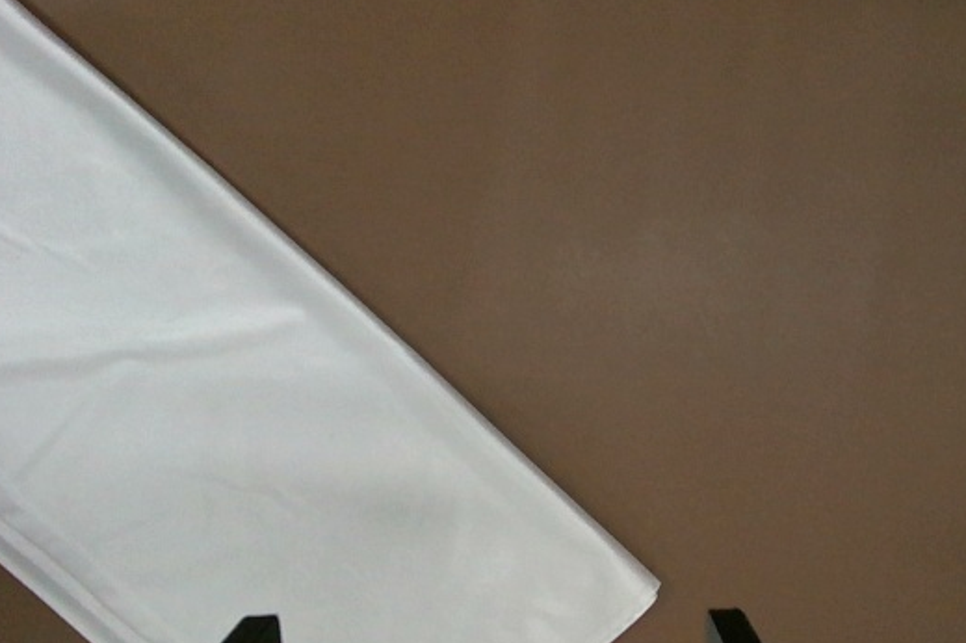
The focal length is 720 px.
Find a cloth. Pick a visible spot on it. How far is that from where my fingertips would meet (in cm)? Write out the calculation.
Where the fingertips would meet: at (498, 621), depth ~ 16.4 cm
Cloth: at (227, 415), depth ~ 58.7 cm
Forward = object depth - fingertip depth = 58.7 - 16.4 = 42.3 cm
Right of the fingertips ~ -25.0 cm
Down from the fingertips ~ -1.4 cm
Distance = sqrt(forward**2 + right**2 + down**2) = sqrt(42.3**2 + (-25.0)**2 + (-1.4)**2) = 49.2 cm
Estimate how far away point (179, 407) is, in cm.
58.7
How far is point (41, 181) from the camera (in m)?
0.58
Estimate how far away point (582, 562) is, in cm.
58.4
